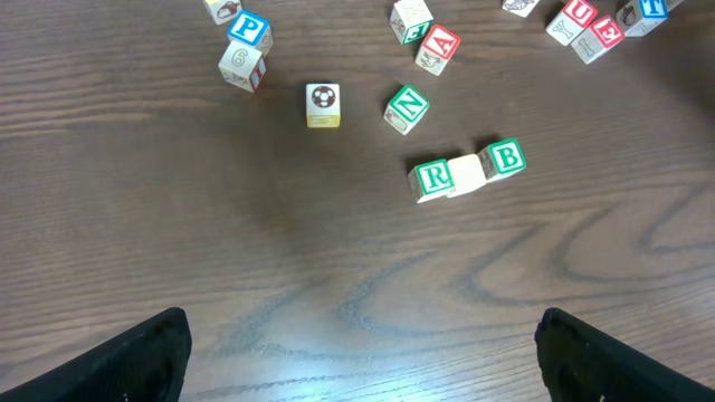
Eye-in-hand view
What tool-frame translation puts the tip on the blue-faced cube at x=249, y=31 in centimetres? A rough figure will do.
=> The three-part move needed to put the fingertips on the blue-faced cube at x=249, y=31 is 10cm left, 7cm up and 29cm forward.
Which way, up or down in its own camera frame, should the end effector shift to point directly at the ball block at x=241, y=65?
=> In the wrist camera image, pointing straight at the ball block at x=241, y=65 requires the gripper to move up.
Is the gap between the fingertips and the white block at x=465, y=165 smaller than 20cm? Yes or no?
=> no
The ball block at x=241, y=65: left or right of the hand?
=> Relative to the gripper, the ball block at x=241, y=65 is on the left.
remaining gripper advance to the ball block at x=241, y=65 in centimetres? A rough figure will do.
=> Along the gripper's pointing direction, the ball block at x=241, y=65 lies ahead of the fingertips by 27cm.
